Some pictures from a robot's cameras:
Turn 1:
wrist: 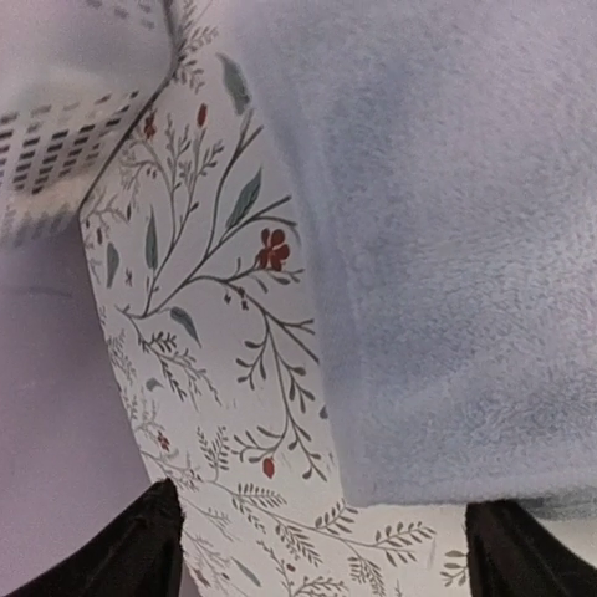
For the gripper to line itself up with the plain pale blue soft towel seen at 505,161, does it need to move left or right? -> right
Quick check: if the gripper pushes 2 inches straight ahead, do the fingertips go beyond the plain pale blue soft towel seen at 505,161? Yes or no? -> yes
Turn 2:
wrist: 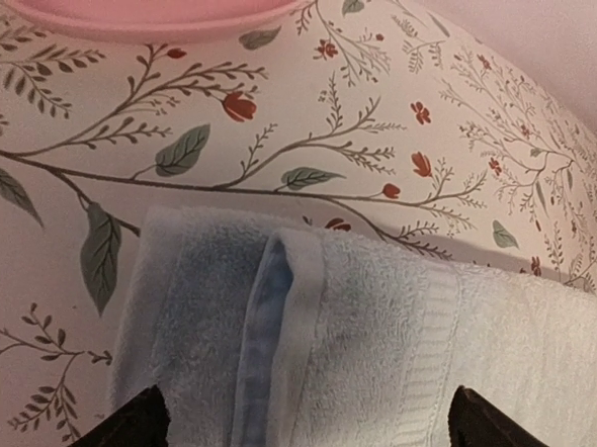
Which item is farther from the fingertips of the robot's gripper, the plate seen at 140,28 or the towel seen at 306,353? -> the plate
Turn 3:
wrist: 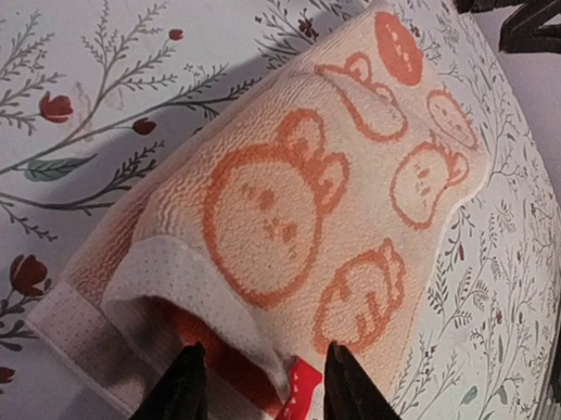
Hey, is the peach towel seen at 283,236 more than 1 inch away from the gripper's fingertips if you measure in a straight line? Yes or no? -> yes
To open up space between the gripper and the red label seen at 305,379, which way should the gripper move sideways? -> left
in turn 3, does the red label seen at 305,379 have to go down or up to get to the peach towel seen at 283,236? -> up
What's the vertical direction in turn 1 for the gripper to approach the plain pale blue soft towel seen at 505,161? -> up
